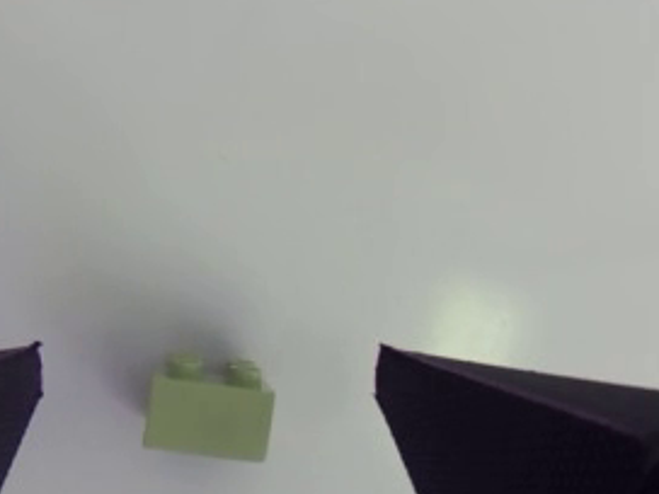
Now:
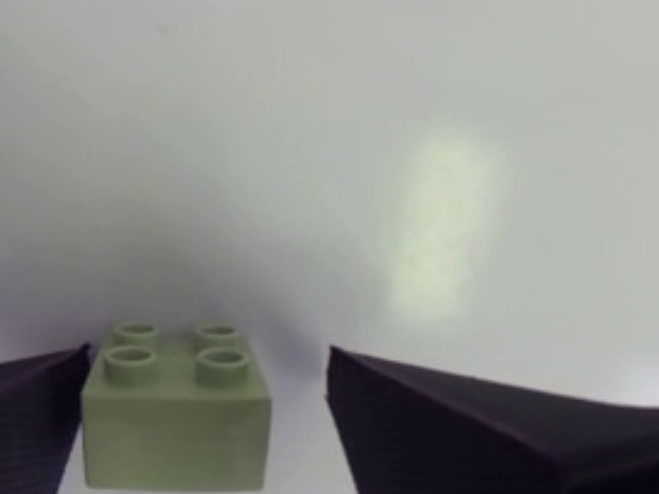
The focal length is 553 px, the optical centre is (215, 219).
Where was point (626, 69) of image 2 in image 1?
[567, 197]
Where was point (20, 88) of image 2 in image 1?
[128, 186]
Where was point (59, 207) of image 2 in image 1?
[146, 269]
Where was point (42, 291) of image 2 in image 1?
[125, 327]
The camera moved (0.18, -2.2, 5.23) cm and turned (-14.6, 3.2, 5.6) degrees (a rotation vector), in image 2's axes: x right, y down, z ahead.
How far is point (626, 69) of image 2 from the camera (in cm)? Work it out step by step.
Match in image 1: (567, 197)
Lens distortion: too large to triangulate
Depth by eye ≈ 11.8 cm
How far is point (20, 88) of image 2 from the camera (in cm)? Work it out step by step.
Match in image 1: (128, 186)
Lens distortion: too large to triangulate
Depth by eye ≈ 11.0 cm
